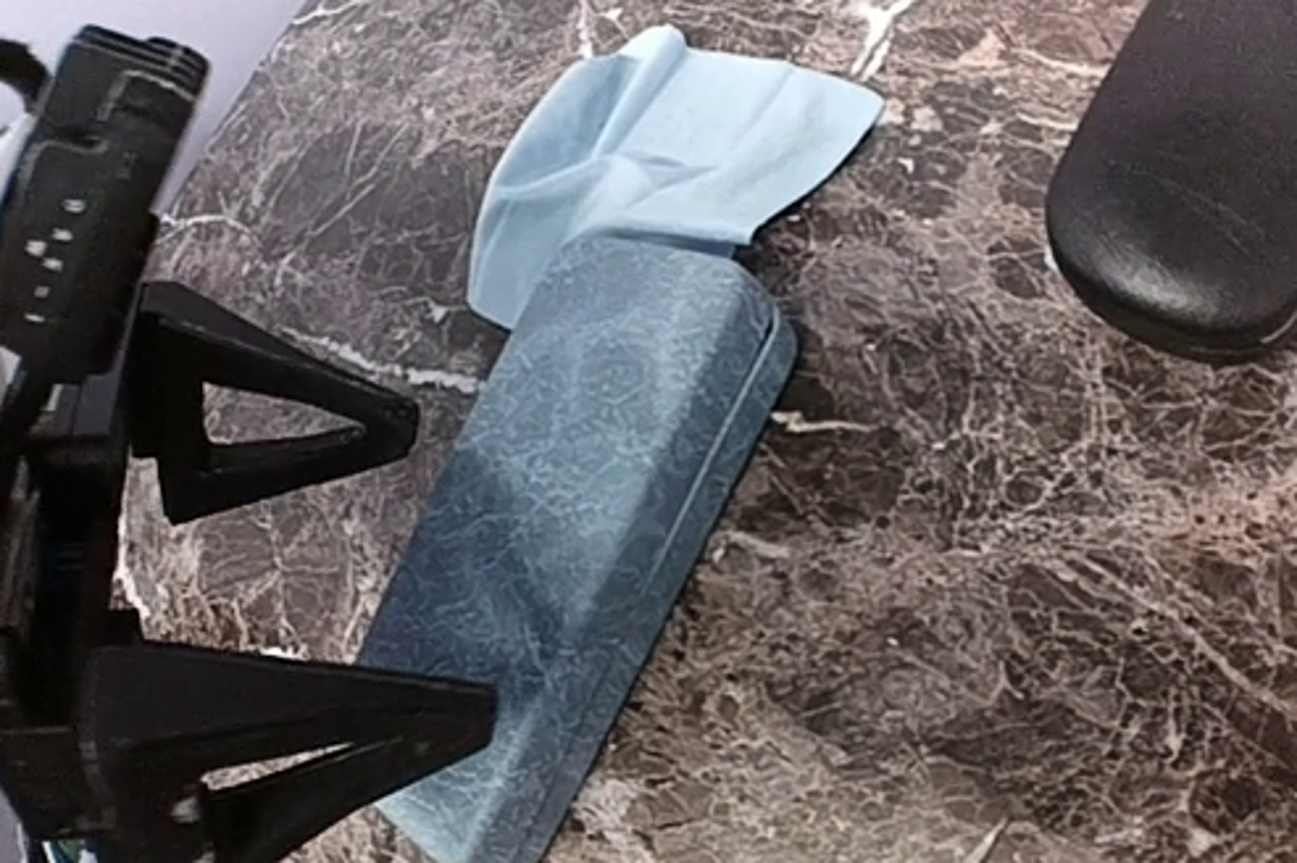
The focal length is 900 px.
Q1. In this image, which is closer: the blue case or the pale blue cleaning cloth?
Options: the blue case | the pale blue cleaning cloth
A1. the blue case

